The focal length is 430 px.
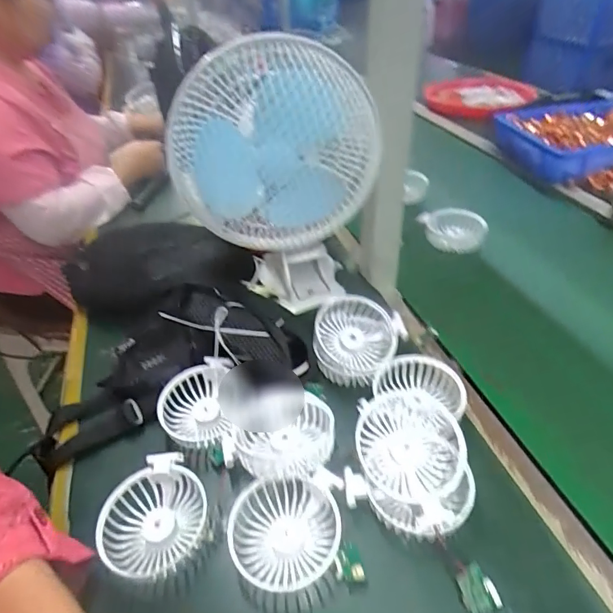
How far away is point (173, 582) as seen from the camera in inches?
14.30

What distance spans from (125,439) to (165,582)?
0.468 ft

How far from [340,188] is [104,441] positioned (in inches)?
14.62

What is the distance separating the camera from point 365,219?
615mm

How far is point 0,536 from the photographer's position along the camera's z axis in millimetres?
284

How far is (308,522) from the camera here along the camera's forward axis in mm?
377

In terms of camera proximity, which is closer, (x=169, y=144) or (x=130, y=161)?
(x=169, y=144)

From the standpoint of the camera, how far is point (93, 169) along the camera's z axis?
2.694 ft

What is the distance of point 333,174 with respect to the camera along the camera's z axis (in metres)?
0.471

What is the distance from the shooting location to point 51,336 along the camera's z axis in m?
0.974

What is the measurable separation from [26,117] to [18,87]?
0.303ft

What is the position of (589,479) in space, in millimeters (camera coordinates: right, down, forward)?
(337, 206, 515)

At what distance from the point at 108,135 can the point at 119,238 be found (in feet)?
1.823

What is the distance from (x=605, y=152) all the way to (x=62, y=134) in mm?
991

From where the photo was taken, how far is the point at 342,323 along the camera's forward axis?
0.499 metres

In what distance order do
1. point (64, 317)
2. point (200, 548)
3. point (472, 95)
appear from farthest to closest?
point (472, 95)
point (64, 317)
point (200, 548)

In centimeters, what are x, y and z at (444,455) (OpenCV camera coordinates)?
(12.1, 13.1, 38.0)

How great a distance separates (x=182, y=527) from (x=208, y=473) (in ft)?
0.174

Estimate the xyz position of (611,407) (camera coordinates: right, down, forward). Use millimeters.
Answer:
(365, 121, 518)

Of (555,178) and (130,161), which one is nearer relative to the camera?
(555,178)

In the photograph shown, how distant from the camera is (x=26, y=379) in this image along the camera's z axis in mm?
1114

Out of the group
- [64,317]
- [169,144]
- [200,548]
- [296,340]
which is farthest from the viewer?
[64,317]
